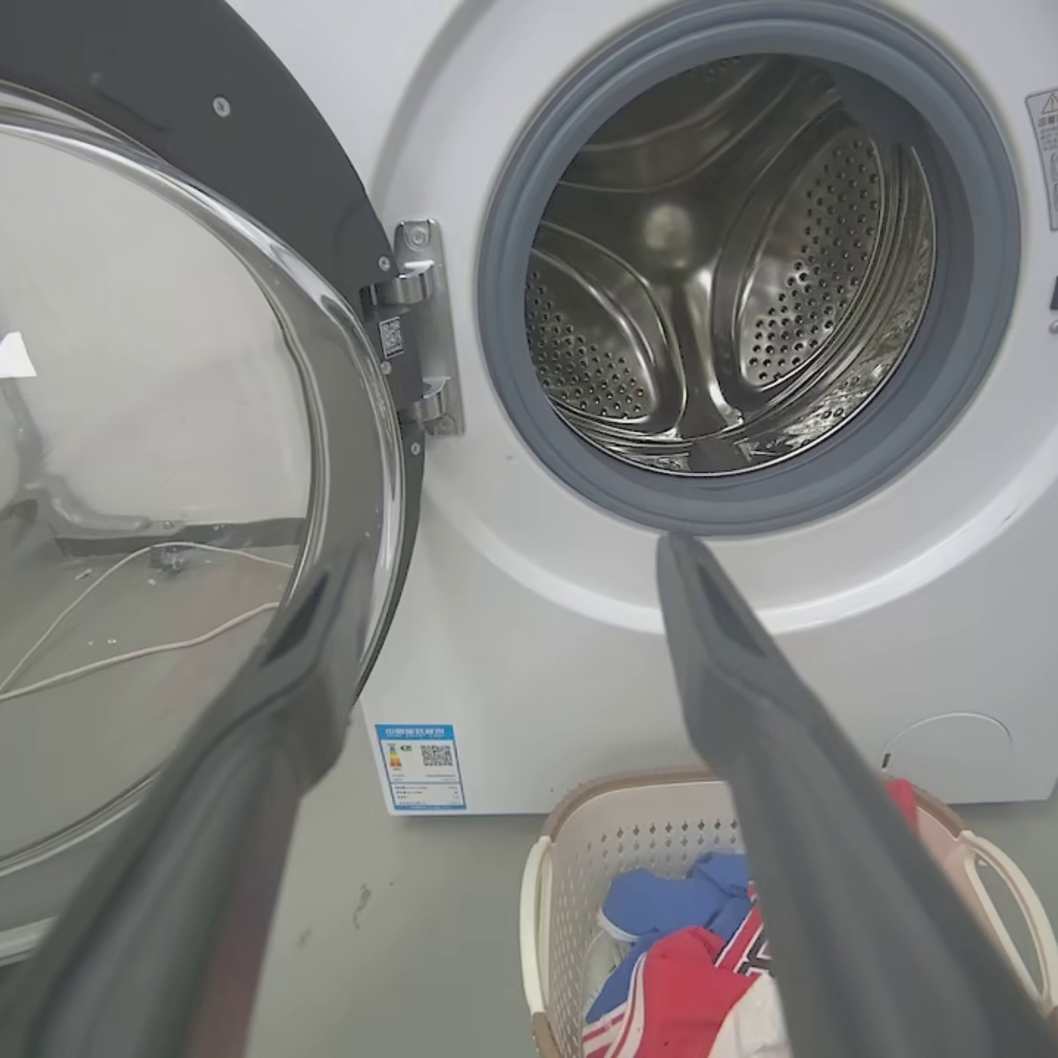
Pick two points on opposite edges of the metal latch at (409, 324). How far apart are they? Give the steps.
Physical size ≈ 12.7 cm
Opposite edges: (397, 225), (423, 428)
Apparent size = √((423 − 397)² + (428 − 225)²) = 205 px
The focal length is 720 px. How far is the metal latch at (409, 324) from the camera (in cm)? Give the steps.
Distance = focal length × physical size ÷ apparent size = 720 × 12.7 ÷ 205 = 44.6 cm
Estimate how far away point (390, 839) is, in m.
0.69
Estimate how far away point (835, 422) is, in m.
0.53
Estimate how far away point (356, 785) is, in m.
0.75
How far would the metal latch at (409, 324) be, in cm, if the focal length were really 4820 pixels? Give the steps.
Distance = focal length × physical size ÷ apparent size = 4820 × 12.7 ÷ 205 = 298.6 cm
